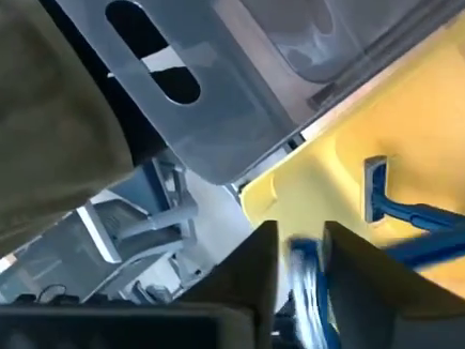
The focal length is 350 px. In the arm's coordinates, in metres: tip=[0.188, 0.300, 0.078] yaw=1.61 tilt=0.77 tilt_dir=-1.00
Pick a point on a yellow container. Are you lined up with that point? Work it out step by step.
Yellow container: pixel (461, 108)
Where the gripper would land if it went straight down: (413, 118)
Offset right in the picture: about 0.017 m
Offset up in the picture: about 0.011 m
Picture right, in the arm's axes = (cos(yaw), sin(yaw)) = (cos(1.61), sin(1.61)) = (-0.039, 0.999)
Picture up, in the arm's axes = (-sin(yaw), cos(yaw)) = (-0.999, -0.039)
Move = offset right * picture right + offset up * picture up = 0.017 * (-0.039, 0.999) + 0.011 * (-0.999, -0.039) = (-0.012, 0.017) m
Goal = tip + move = (0.188, 0.300) + (-0.012, 0.017) = (0.176, 0.317) m
Length of the move = sqrt((-0.012)^2 + 0.017^2) = 0.021 m
Lined up (within 0.02 m)? 0.021 >= 0.02, so no
